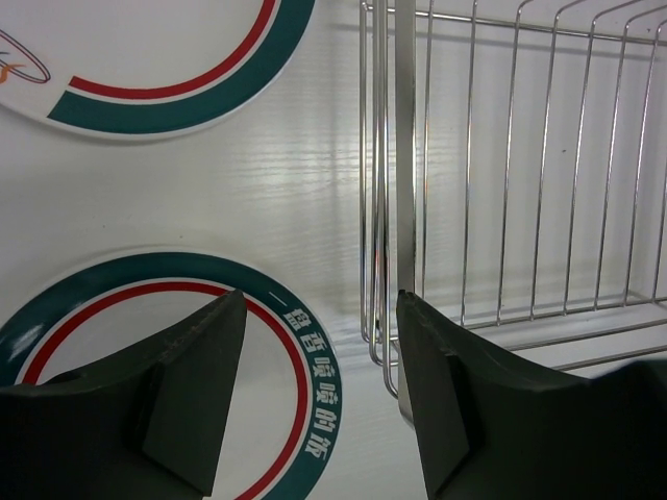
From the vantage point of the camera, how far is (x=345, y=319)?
0.887 feet

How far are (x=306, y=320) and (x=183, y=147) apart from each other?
4.82 inches

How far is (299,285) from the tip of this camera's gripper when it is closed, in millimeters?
110

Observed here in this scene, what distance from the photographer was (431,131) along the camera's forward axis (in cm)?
26.9

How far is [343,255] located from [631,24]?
282mm

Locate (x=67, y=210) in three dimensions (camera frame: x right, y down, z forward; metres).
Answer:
(-0.142, -0.021, 0.213)

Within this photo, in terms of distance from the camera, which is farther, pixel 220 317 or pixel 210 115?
pixel 210 115

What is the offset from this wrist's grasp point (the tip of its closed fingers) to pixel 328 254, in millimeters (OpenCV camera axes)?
(1, -16, 111)

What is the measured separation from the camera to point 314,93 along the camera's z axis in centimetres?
24.3

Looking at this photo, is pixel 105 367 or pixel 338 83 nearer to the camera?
pixel 105 367

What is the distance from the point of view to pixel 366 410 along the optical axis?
0.28m

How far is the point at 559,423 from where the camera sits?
0.155ft

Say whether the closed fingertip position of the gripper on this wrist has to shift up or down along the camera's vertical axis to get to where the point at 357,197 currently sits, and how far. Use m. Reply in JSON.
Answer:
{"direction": "up", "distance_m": 0.052}

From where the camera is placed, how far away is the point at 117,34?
0.21m

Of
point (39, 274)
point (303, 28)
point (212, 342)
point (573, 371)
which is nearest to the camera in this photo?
point (212, 342)

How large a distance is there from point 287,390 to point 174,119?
176mm

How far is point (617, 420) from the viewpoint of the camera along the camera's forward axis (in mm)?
39

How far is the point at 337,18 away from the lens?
0.24 meters

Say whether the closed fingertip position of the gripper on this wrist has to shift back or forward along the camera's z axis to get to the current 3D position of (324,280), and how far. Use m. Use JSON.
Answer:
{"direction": "forward", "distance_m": 0.113}

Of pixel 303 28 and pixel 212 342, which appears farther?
pixel 303 28

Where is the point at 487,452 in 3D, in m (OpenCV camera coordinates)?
(0.024, 0.032, 0.064)

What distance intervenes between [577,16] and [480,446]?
33.5 centimetres

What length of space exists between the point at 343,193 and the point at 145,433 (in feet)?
0.66

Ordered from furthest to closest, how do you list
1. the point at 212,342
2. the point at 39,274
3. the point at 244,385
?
the point at 244,385
the point at 39,274
the point at 212,342

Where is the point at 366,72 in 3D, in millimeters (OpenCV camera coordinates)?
(18, -110, 250)

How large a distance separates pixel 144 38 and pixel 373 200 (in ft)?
0.51

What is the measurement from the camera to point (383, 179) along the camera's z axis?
259 mm
